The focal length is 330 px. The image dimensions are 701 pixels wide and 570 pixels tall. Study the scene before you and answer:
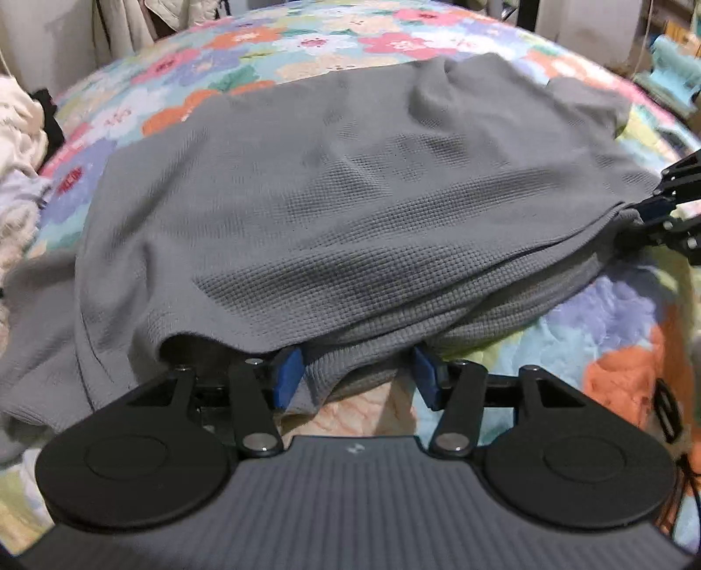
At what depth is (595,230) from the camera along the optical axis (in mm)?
154

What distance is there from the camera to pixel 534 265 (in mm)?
138

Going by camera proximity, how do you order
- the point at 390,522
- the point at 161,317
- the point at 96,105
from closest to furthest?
the point at 390,522, the point at 161,317, the point at 96,105

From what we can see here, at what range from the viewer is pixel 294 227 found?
0.578 ft

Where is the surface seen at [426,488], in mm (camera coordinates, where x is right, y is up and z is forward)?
(13, -38, 48)

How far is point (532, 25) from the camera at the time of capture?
68.98 inches

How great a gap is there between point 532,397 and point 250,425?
0.071 metres

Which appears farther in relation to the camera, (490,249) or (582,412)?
(490,249)

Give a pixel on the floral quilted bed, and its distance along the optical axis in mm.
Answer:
(614,329), 148 mm

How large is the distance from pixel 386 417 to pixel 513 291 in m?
0.084

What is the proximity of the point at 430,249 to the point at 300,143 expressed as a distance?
14.1 cm

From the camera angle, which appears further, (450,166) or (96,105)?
(96,105)

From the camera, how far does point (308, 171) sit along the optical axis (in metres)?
0.200

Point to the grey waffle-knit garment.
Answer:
(350,197)

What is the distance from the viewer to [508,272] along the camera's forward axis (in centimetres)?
13.6

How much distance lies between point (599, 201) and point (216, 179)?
25.2cm

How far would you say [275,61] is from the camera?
1.272 ft

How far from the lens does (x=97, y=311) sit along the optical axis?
136 millimetres

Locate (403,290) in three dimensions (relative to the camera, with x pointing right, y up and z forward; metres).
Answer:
(0.020, -0.007, 0.132)
